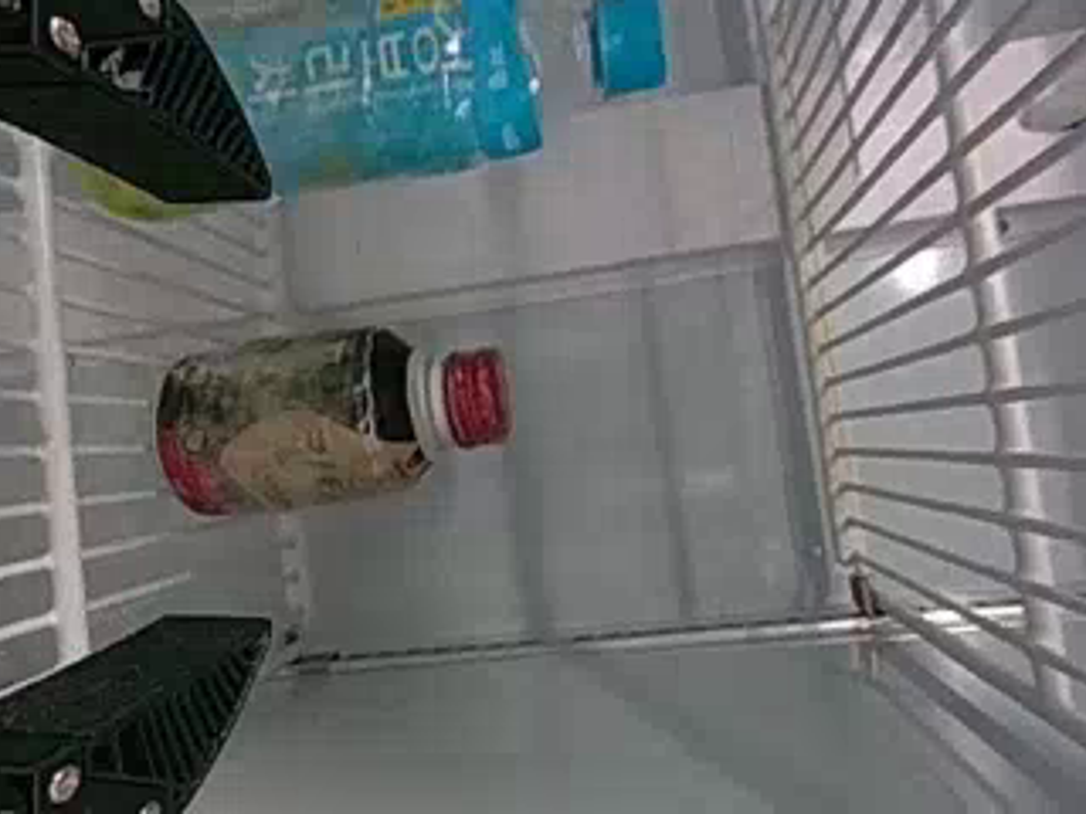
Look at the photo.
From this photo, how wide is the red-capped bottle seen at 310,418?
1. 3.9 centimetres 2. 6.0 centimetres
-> 2. 6.0 centimetres
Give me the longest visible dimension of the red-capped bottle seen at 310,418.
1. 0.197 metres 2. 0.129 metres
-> 2. 0.129 metres
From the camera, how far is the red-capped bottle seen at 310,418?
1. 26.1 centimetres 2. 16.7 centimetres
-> 1. 26.1 centimetres
